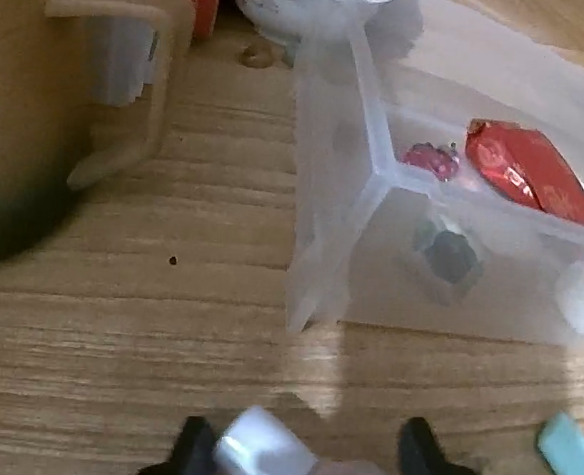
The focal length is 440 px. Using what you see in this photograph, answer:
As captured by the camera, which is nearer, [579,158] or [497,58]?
[497,58]

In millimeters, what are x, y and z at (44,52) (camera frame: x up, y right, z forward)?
(51, -64, 95)

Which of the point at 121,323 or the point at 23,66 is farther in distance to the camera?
the point at 121,323

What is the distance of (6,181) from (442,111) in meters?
0.236

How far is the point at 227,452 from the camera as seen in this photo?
10.8 cm

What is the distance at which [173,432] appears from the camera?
11.9cm

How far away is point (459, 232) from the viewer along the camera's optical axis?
105mm

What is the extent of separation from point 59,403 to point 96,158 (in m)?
0.081

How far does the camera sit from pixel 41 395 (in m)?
0.114

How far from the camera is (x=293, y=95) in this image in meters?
0.237

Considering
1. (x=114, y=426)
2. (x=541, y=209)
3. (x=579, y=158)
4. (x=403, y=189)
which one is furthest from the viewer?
(x=579, y=158)

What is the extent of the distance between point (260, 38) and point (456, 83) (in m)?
0.123

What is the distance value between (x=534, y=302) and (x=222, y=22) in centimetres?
24.3

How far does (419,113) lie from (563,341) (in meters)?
0.155

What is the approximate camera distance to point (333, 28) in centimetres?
16.0

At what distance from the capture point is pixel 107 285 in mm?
143

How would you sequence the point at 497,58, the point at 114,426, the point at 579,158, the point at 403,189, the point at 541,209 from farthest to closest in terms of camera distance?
the point at 579,158, the point at 497,58, the point at 541,209, the point at 114,426, the point at 403,189

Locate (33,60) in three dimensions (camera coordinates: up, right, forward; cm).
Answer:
(4.9, -6.6, 9.3)

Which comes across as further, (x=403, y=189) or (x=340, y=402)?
(x=340, y=402)

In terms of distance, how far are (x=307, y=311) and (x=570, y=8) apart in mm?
378

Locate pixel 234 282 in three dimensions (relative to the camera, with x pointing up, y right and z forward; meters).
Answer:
(-0.016, -0.021, 0.156)

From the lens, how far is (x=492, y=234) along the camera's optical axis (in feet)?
0.344

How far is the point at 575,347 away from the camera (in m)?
0.180
